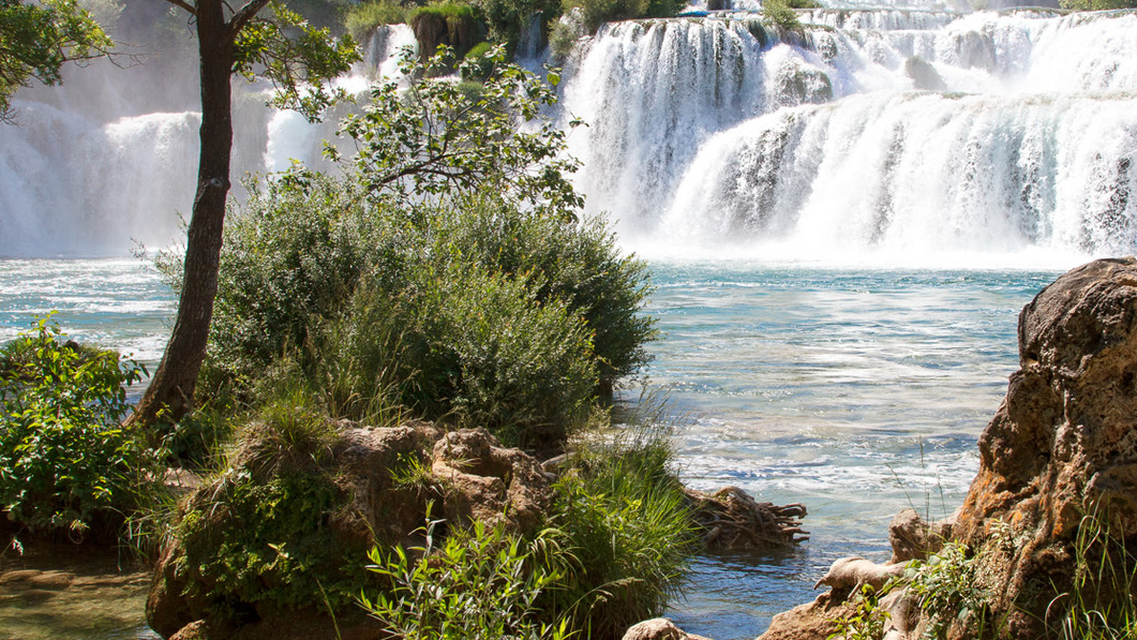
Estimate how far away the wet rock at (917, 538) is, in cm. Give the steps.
Edges: (889, 535), (952, 535)
Real size ≈ 23.3 cm
Size in pixels = 952 − 889 = 63 px
Focal length ≈ 1180 px
Depth = focal length × real size ÷ size in pixels = 1180 × 23.3 ÷ 63 = 436.4 cm
